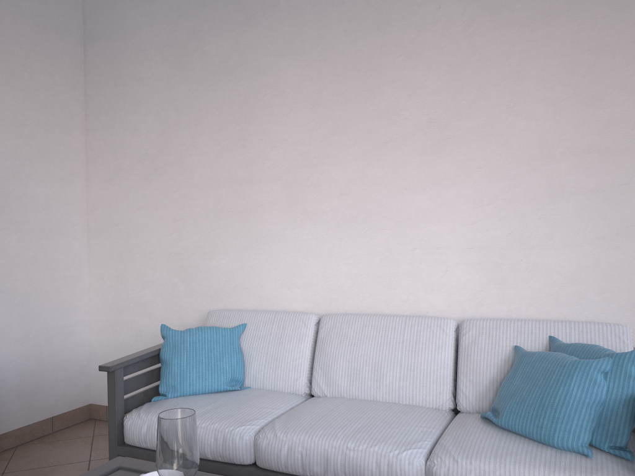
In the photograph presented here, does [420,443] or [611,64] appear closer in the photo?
[420,443]

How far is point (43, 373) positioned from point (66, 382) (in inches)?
7.1

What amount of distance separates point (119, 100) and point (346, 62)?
5.08 ft

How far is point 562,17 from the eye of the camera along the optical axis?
238 cm

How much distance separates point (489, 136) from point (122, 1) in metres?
2.45

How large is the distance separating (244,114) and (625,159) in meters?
1.90

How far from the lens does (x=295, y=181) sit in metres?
2.94

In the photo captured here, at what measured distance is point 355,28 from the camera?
110 inches

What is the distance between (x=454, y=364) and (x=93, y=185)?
2.53 meters

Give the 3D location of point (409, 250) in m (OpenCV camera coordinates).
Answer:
(0.45, 0.06, 2.67)

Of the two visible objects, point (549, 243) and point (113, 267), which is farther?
point (113, 267)

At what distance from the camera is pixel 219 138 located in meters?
3.15

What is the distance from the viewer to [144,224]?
339 cm

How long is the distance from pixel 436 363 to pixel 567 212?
863 mm

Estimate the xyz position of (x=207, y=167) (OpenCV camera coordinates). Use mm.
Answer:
(-638, -411, 3186)

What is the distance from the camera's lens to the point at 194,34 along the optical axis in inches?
127

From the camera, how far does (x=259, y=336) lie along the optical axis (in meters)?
2.75

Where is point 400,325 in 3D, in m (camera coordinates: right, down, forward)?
(0.37, 0.39, 2.48)

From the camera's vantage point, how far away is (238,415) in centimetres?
227

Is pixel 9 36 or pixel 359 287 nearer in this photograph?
pixel 359 287

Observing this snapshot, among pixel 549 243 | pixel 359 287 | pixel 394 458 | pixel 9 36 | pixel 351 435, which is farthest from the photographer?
pixel 9 36

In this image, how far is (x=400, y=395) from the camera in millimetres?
2360

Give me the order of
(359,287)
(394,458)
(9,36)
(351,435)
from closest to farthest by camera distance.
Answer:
(394,458)
(351,435)
(359,287)
(9,36)
